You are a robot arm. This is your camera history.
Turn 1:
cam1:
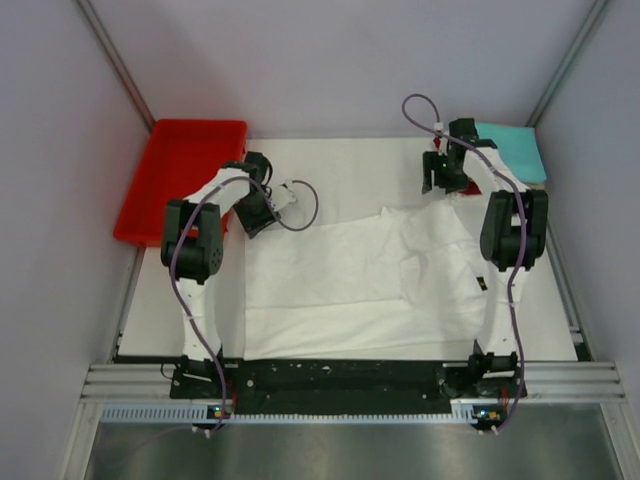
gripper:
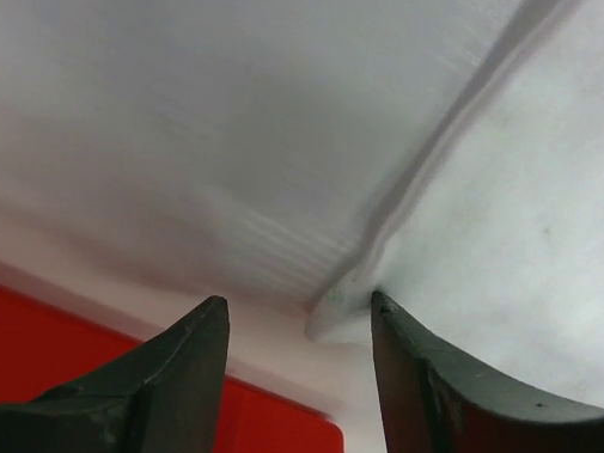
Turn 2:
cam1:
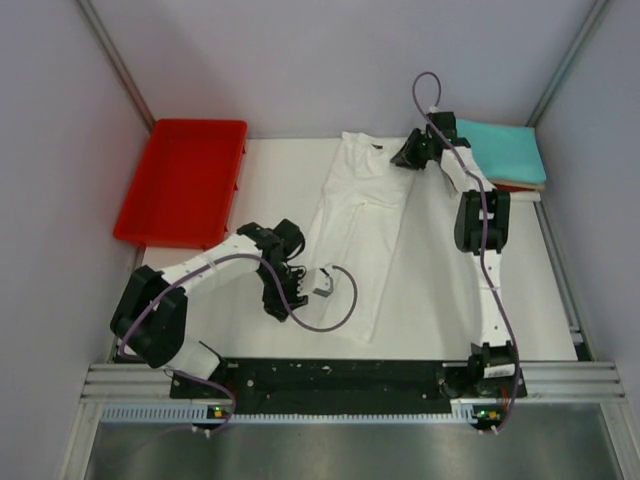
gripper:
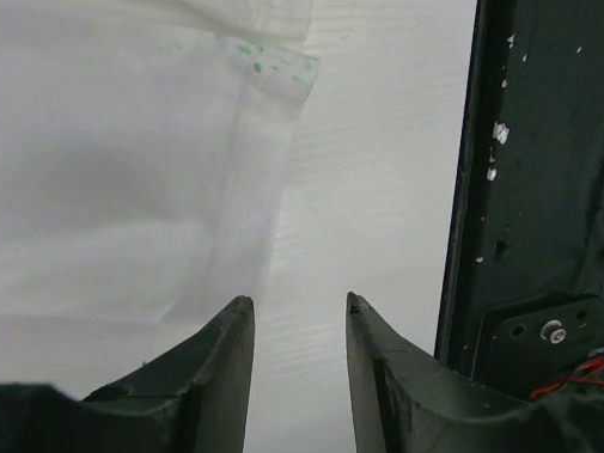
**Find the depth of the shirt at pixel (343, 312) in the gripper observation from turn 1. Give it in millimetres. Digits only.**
154

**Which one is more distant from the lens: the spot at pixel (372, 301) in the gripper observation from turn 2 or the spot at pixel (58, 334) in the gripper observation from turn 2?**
spot at pixel (372, 301) in the gripper observation from turn 2

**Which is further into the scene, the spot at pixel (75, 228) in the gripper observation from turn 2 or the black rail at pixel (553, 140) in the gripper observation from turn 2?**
black rail at pixel (553, 140) in the gripper observation from turn 2

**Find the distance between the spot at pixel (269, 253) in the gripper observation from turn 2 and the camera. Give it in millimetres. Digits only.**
195

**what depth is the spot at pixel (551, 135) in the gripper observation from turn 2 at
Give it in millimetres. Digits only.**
209

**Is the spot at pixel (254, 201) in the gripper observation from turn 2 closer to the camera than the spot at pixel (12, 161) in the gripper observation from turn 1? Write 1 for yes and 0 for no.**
0

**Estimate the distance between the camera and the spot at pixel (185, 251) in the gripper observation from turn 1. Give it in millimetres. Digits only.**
143

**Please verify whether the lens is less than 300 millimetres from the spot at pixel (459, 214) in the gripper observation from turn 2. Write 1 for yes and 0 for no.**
1

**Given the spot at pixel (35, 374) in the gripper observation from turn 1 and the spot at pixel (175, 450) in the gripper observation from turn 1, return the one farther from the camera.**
spot at pixel (35, 374) in the gripper observation from turn 1

